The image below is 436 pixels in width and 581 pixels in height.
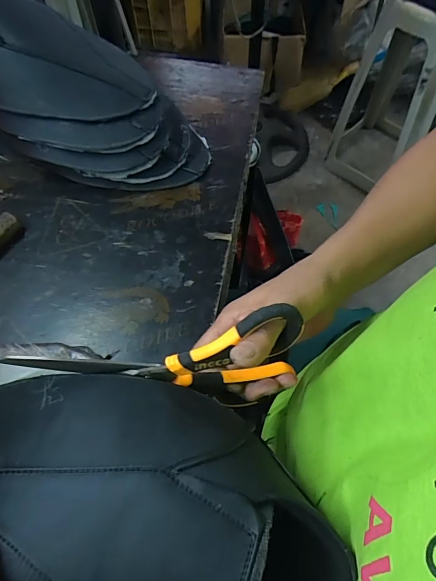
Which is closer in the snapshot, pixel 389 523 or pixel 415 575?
pixel 415 575

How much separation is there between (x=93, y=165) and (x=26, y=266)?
13.7 centimetres

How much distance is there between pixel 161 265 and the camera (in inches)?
16.83

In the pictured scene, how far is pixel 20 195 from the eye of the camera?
492mm

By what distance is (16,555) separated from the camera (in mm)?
197

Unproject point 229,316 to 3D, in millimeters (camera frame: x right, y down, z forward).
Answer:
(10, 23, 291)

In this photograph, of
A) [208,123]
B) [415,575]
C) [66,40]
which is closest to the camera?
[415,575]

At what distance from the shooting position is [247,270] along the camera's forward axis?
0.873 m

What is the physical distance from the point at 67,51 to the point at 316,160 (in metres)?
1.321

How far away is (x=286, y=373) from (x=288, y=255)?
0.578 m

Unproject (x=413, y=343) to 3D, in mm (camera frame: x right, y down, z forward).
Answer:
(114, 32, 216)

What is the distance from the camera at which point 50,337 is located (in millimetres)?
385

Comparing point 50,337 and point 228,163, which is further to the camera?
point 228,163

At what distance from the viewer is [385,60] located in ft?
5.060

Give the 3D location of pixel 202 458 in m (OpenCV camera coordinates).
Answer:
(-0.009, 0.099, 0.214)

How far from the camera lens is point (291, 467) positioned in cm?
30.4

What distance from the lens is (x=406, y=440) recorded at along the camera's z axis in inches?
8.34

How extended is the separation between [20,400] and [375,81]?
5.846ft

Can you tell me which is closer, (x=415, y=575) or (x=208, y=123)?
(x=415, y=575)

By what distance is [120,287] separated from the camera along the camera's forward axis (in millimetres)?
411

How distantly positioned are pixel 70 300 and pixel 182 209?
16.7 cm

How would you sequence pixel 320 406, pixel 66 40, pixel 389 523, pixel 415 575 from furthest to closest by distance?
pixel 66 40, pixel 320 406, pixel 389 523, pixel 415 575

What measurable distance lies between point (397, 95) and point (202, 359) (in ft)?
5.930
